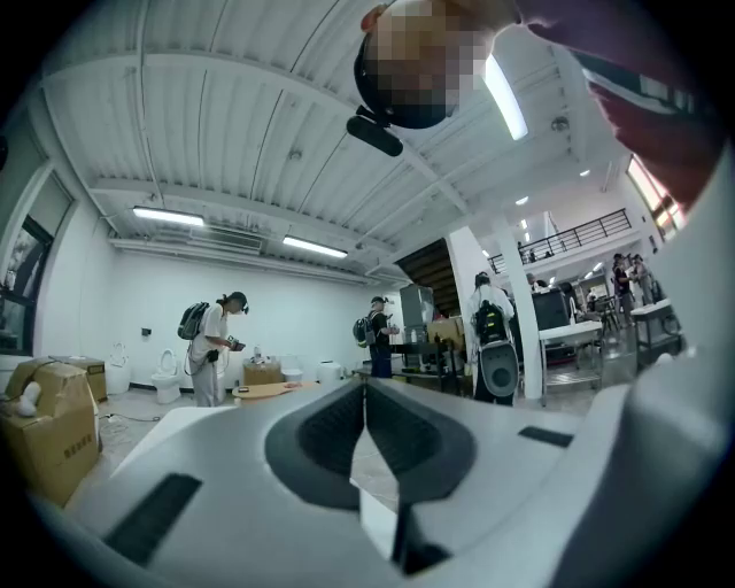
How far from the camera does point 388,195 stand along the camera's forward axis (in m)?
2.21

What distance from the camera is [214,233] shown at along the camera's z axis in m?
2.14

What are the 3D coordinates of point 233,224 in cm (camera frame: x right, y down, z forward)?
(-219.6, -114.0, 233.4)

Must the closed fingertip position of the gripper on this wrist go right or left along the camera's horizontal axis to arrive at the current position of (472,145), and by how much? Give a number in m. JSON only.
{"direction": "right", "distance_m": 1.163}

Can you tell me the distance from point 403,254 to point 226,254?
10.993 ft

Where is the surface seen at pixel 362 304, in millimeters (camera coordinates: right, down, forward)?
(-115, 315, 4628)

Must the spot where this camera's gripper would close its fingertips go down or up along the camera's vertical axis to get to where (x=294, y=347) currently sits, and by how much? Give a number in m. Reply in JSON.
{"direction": "down", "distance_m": 1.051}

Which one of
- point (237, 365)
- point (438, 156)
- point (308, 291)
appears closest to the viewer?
point (438, 156)

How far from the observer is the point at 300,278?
3.74 metres

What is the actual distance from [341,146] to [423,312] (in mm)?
2917

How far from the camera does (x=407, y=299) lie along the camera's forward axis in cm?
350.4

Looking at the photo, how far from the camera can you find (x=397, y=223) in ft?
9.34

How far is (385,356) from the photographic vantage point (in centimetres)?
242.7

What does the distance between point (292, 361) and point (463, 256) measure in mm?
3824

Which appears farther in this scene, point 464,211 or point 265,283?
point 265,283

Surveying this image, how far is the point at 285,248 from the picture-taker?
130.13 inches

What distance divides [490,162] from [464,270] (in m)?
1.77

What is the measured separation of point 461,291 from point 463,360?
3.543ft

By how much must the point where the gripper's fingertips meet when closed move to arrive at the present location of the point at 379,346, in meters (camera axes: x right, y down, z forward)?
(0.177, 0.707, 2.293)

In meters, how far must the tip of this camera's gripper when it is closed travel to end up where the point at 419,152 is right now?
2.23

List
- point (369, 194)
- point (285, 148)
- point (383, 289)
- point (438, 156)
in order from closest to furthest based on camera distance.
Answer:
point (285, 148) → point (438, 156) → point (369, 194) → point (383, 289)

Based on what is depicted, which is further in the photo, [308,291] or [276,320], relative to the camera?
[308,291]

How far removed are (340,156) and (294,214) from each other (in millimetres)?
1108

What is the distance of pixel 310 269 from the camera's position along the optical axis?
11.677 ft

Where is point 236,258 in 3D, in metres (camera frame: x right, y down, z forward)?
(-2.342, -0.617, 2.642)

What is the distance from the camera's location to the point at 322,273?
148.47 inches

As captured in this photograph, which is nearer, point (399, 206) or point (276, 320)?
point (399, 206)
